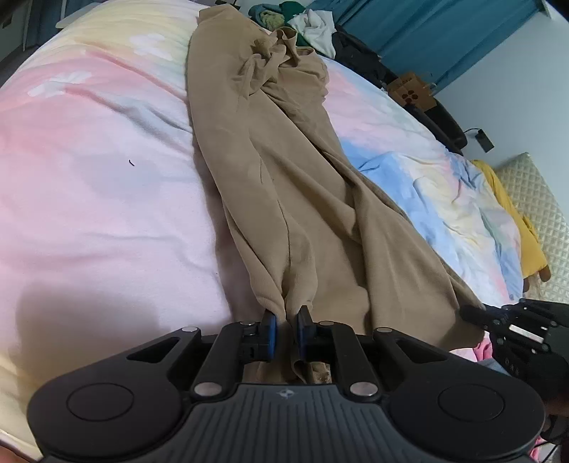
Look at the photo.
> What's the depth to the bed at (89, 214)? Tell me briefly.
Approximately 0.162 meters.
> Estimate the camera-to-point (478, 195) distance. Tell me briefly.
1.020 meters from the camera.
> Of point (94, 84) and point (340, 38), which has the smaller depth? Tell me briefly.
Point (94, 84) is nearer.
